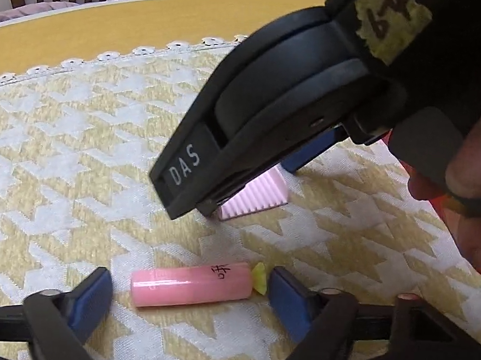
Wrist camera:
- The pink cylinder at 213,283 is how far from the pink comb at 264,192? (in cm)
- Approx. 7.2 cm
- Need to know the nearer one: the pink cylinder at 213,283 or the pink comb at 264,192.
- The pink cylinder
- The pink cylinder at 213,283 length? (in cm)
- Approx. 5.3 cm
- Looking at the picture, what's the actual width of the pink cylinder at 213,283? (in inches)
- Approx. 0.6 in
